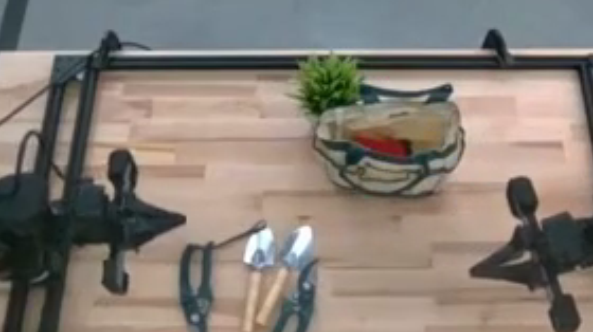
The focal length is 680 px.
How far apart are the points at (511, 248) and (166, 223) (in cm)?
43.4
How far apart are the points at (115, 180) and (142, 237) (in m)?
0.084
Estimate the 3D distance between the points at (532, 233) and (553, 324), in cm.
11.1
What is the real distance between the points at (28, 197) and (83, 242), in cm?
10.7
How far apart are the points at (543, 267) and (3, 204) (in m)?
0.634
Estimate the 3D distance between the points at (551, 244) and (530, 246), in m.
0.070
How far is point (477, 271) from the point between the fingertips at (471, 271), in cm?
0.9
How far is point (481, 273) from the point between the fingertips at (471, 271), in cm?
1.4
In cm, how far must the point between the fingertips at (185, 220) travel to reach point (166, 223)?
2.5
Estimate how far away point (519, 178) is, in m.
0.813
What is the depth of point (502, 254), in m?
0.801
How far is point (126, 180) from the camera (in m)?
0.902
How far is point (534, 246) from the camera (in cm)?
80.2
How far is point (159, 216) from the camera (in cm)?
87.8
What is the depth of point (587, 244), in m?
0.773
